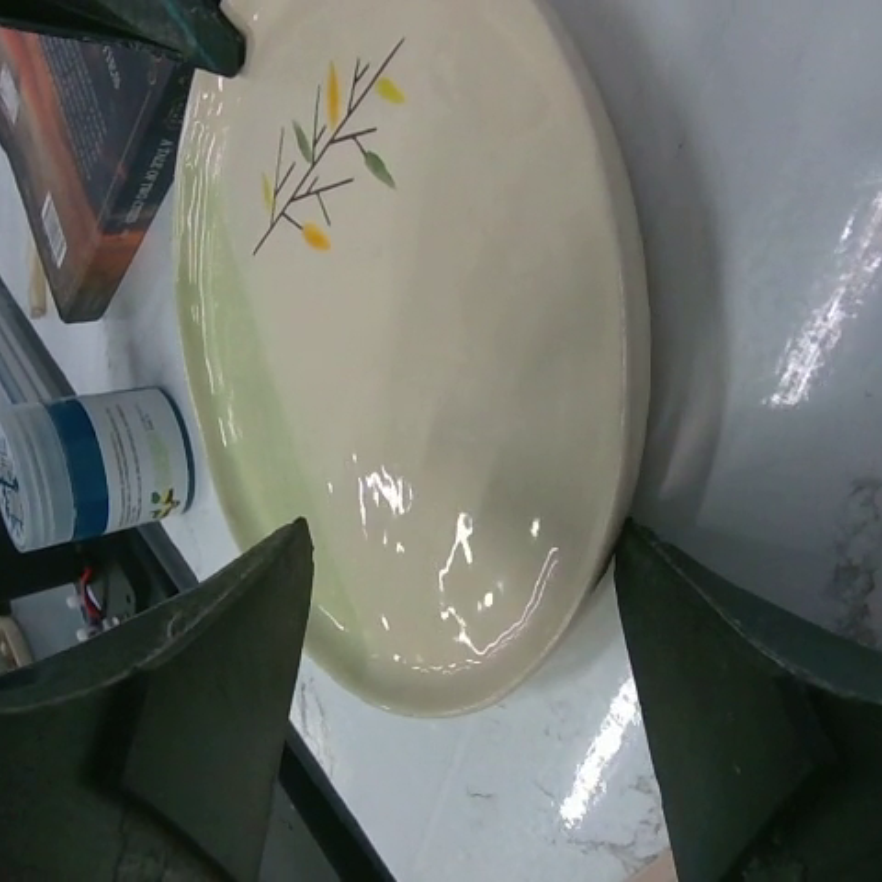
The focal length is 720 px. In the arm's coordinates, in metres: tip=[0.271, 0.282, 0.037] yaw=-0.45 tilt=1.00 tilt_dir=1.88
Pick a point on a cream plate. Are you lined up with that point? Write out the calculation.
Cream plate: pixel (414, 313)
Going straight down, the gripper lands at: (531, 521)
Offset right in the picture ≈ -0.039 m
Offset up in the picture ≈ 0.046 m
Picture right, in the arm's axes = (cos(yaw), sin(yaw)) = (cos(-0.45), sin(-0.45)) = (0.900, -0.435)
Picture up, in the arm's axes = (-sin(yaw), cos(yaw)) = (0.435, 0.900)
Move = offset right × picture right + offset up × picture up = -0.039 × (0.900, -0.435) + 0.046 × (0.435, 0.900) = (-0.015, 0.058) m
Goal = tip + move = (0.271, 0.282) + (-0.015, 0.058) = (0.256, 0.340) m
Length of the move = √((-0.015)² + 0.058²) = 0.060 m
Lined up (within 0.02 m)? 0.060 ≥ 0.02, so no
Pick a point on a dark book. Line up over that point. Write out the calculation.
Dark book: pixel (83, 114)
Going straight down, the gripper lands at: (531, 521)
Offset right in the picture ≈ -0.238 m
Offset up in the picture ≈ 0.125 m
Picture right, in the arm's axes = (cos(yaw), sin(yaw)) = (cos(-0.45), sin(-0.45)) = (0.900, -0.435)
Picture up, in the arm's axes = (-sin(yaw), cos(yaw)) = (0.435, 0.900)
Move = offset right × picture right + offset up × picture up = -0.238 × (0.900, -0.435) + 0.125 × (0.435, 0.900) = (-0.160, 0.216) m
Goal = tip + move = (0.271, 0.282) + (-0.160, 0.216) = (0.111, 0.498) m
Length of the move = √((-0.160)² + 0.216²) = 0.269 m
Already lined up (within 0.02 m)? 0.269 ≥ 0.02, so no
